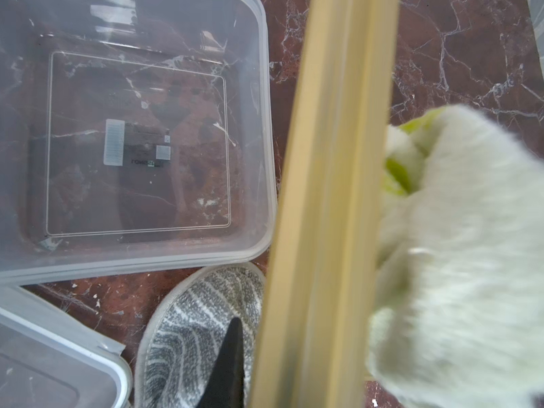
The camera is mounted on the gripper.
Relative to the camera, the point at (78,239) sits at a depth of 16.4 centimeters.
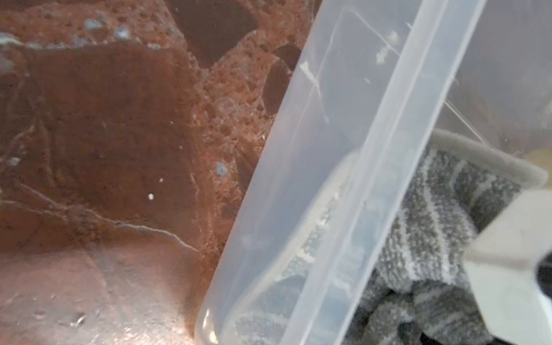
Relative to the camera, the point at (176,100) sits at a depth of 12.5 centimeters.
